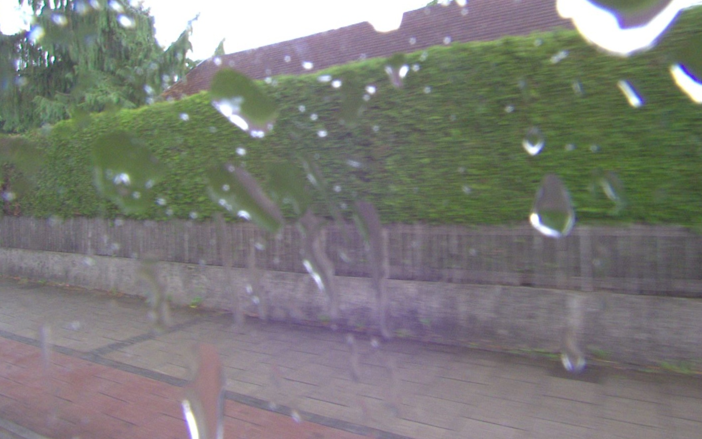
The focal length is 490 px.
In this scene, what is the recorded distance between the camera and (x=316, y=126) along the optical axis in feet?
16.8

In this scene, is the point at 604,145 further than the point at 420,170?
No

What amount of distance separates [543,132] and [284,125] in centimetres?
269

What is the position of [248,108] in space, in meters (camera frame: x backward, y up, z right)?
(-5.64, 1.23, -1.18)

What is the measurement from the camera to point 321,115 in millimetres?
5136

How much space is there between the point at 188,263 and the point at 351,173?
2687mm

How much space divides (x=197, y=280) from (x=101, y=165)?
251 cm

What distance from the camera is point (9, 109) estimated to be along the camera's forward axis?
1103cm

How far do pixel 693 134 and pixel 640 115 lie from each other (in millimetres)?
375

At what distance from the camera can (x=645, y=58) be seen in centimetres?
372

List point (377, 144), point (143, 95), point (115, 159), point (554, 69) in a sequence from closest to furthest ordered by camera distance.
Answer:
1. point (554, 69)
2. point (377, 144)
3. point (115, 159)
4. point (143, 95)

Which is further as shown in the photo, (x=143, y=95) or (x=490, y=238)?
(x=143, y=95)

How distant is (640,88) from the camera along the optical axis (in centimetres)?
373

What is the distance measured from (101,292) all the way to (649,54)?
720 cm

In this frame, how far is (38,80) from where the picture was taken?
11008mm

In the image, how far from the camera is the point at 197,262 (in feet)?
20.5

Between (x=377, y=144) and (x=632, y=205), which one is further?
(x=377, y=144)

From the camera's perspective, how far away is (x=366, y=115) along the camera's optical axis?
192 inches

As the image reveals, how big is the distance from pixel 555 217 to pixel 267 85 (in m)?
3.47

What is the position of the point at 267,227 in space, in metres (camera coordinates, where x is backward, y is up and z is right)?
(-5.65, -0.08, -0.96)

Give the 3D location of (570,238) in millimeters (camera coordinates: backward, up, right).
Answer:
(-4071, -145, 1812)

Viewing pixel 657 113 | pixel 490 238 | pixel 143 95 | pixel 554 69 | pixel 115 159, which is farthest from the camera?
pixel 143 95

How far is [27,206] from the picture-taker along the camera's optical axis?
868 centimetres
